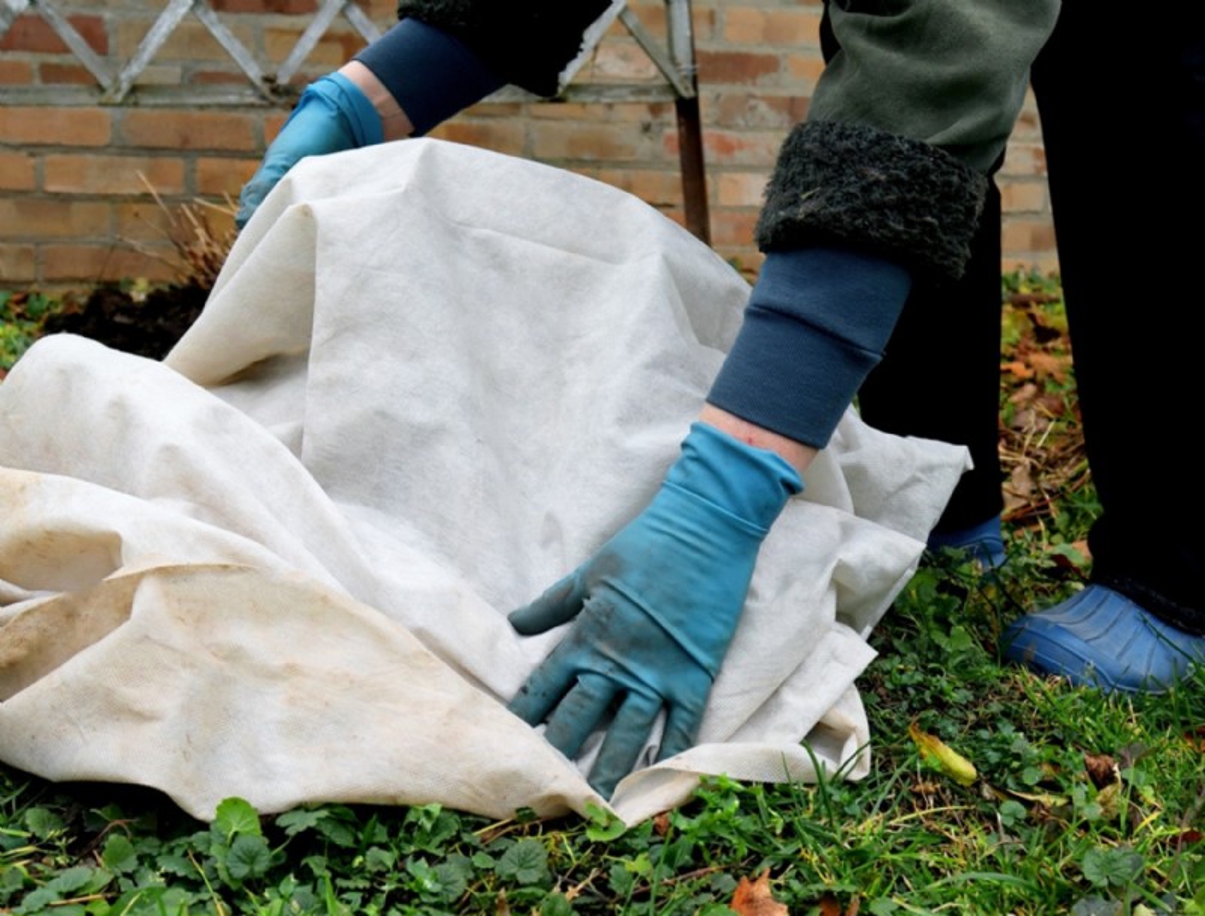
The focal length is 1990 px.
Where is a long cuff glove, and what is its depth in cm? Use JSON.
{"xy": [654, 607], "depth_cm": 139.8}
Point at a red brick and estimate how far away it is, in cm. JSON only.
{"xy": [112, 175], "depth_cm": 274.1}
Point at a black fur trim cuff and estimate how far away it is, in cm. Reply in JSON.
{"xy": [874, 196], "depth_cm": 139.8}
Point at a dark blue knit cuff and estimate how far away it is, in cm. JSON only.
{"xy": [809, 339], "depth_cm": 142.1}
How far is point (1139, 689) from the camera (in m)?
1.643
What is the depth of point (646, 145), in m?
2.860
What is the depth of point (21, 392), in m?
1.499
